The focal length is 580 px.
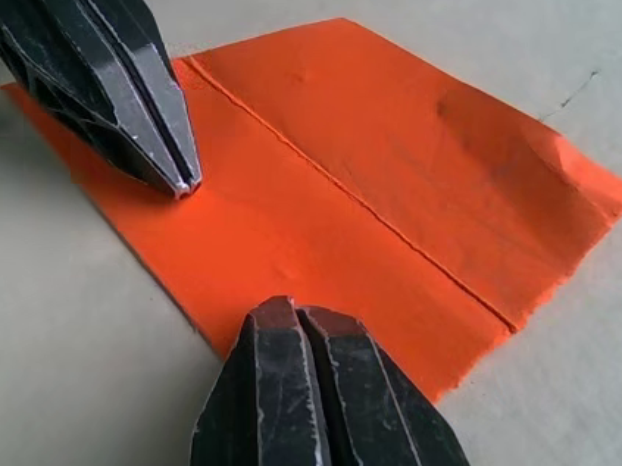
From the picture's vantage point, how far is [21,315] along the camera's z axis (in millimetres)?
110

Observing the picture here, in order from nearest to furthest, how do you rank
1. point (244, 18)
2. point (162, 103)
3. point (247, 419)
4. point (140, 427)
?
point (247, 419) < point (140, 427) < point (162, 103) < point (244, 18)

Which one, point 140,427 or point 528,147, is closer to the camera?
point 140,427

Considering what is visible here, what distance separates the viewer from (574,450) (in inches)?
3.68

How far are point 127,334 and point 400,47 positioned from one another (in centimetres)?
9.9

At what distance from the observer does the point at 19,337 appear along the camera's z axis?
0.107 m

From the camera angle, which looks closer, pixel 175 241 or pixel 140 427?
pixel 140 427

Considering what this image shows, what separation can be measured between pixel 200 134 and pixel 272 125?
0.018 meters

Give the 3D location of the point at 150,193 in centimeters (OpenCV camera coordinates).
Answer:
(-3.6, -0.9, 12.8)

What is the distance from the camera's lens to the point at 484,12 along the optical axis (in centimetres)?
15.8

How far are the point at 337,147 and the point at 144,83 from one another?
4.4cm

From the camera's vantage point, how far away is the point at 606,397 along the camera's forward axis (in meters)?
0.098

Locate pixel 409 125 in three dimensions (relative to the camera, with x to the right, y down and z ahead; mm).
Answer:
(22, -24, 135)

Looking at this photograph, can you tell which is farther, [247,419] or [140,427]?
[140,427]

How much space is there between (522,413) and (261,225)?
6.1cm

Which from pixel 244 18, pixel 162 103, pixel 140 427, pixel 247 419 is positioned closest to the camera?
pixel 247 419

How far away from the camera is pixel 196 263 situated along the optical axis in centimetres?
11.6

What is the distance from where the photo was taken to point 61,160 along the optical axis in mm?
134

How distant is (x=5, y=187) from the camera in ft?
0.426

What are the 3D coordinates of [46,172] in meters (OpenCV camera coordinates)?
(-0.063, -0.014, 0.132)

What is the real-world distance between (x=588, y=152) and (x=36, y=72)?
116 millimetres

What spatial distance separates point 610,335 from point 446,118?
0.058 metres

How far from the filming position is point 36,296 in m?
0.112
